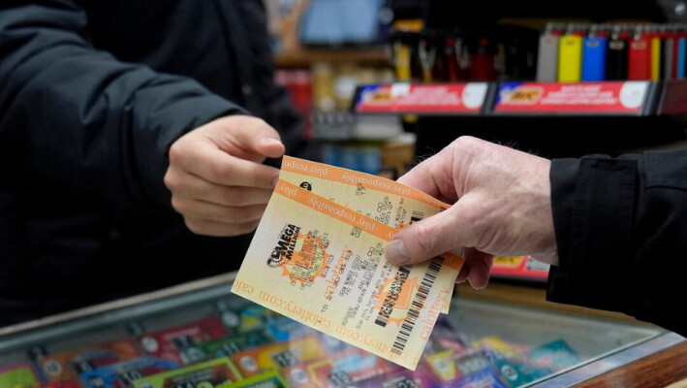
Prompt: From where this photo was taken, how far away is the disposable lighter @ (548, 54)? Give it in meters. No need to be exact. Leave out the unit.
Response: 1.2

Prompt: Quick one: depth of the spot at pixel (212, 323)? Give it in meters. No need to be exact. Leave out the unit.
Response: 1.1

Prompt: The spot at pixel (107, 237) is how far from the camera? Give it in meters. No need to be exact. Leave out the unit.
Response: 1.3

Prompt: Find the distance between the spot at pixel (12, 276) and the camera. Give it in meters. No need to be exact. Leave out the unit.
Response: 1.3

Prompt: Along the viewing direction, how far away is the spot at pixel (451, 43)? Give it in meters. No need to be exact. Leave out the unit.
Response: 1.3

